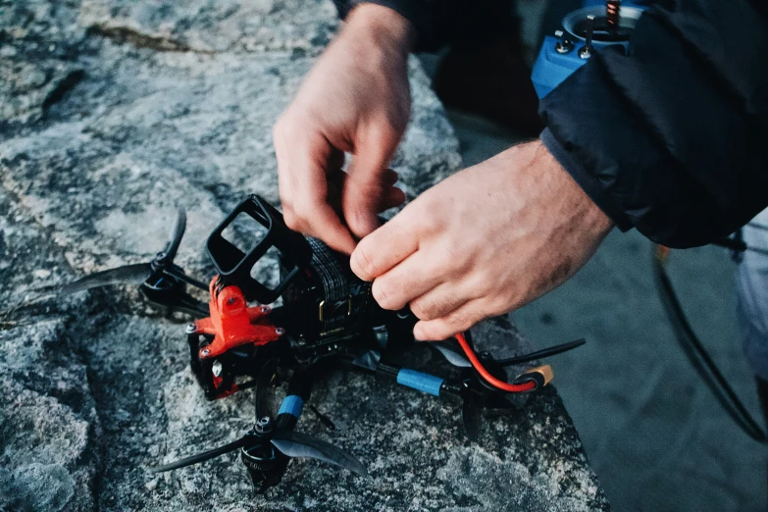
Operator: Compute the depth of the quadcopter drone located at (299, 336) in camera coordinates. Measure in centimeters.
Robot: 65.9 cm.
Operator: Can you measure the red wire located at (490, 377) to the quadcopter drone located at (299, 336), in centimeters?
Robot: 12.8 cm.
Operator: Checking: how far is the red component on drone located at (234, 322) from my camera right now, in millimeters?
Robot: 630 mm.
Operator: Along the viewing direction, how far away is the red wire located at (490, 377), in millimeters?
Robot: 644 mm.
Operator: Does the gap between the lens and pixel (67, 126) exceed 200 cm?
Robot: No.
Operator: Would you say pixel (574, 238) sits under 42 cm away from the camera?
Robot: No.
